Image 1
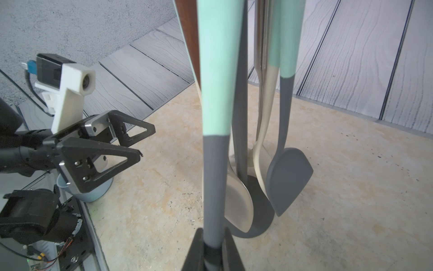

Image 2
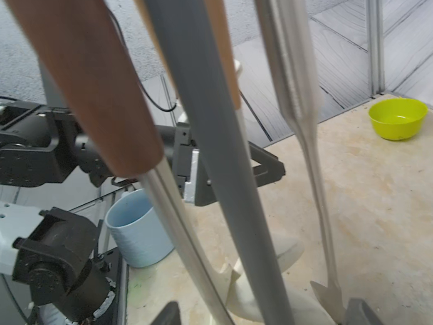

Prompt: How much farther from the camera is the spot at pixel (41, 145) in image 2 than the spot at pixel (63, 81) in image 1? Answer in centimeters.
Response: 11.0 cm

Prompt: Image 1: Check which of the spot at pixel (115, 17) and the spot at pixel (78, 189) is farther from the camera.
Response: the spot at pixel (115, 17)

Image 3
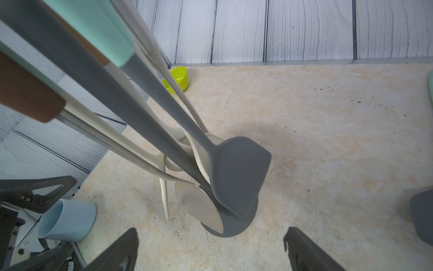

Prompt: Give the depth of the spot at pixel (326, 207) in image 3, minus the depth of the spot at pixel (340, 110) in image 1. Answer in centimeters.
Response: -20.4 cm

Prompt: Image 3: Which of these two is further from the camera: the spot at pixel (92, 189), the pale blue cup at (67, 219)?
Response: the spot at pixel (92, 189)

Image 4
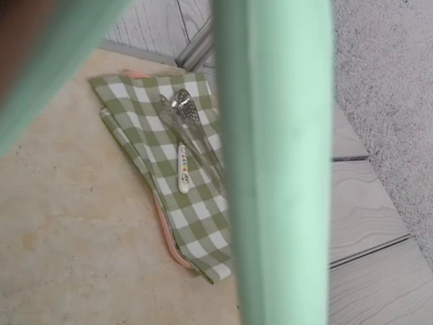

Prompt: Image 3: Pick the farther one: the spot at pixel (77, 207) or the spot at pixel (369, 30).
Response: the spot at pixel (77, 207)

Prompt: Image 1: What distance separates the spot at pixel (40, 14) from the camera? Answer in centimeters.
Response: 41.2 cm

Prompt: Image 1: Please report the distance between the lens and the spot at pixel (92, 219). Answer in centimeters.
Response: 41.2 cm

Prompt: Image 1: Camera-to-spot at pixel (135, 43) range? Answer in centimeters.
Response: 59.3 cm

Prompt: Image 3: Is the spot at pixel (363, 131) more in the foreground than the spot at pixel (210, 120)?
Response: yep

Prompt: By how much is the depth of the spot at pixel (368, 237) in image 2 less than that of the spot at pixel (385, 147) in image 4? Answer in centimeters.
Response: 22.4 cm

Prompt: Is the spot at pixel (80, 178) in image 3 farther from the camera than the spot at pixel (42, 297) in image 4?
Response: yep

